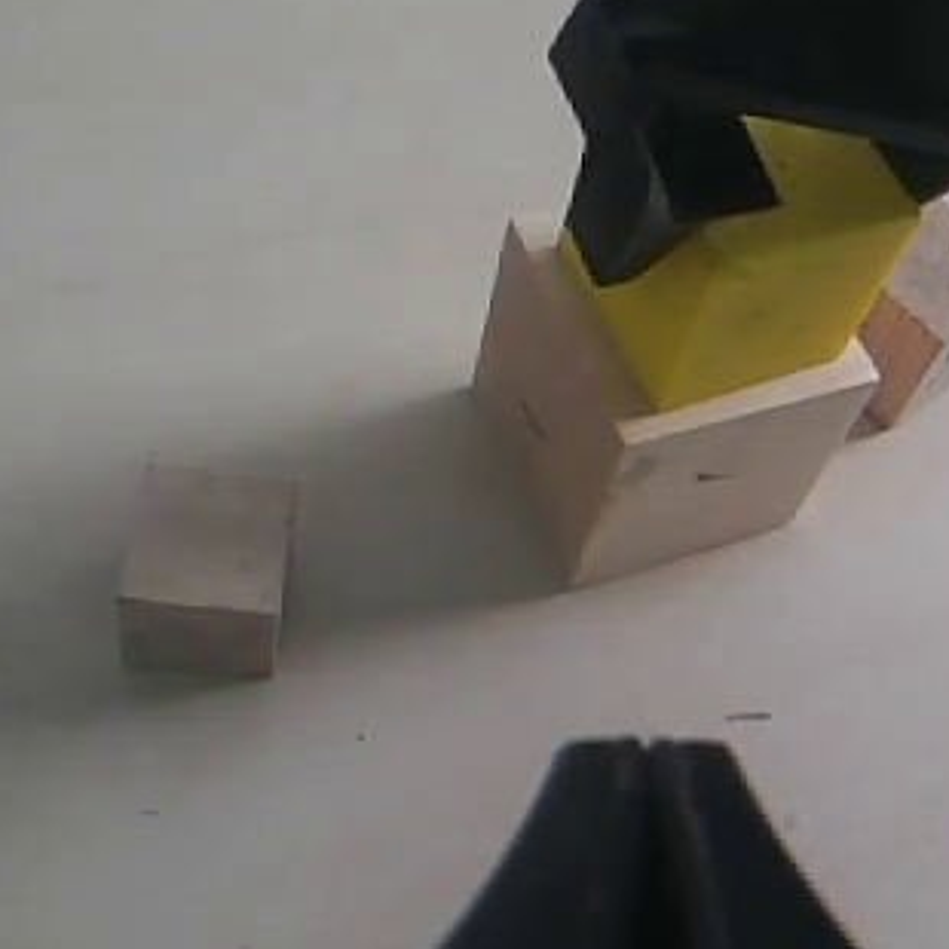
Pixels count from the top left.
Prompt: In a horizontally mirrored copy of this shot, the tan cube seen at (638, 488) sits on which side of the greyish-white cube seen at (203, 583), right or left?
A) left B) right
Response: A

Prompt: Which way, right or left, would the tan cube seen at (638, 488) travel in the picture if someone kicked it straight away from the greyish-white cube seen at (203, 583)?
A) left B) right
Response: B

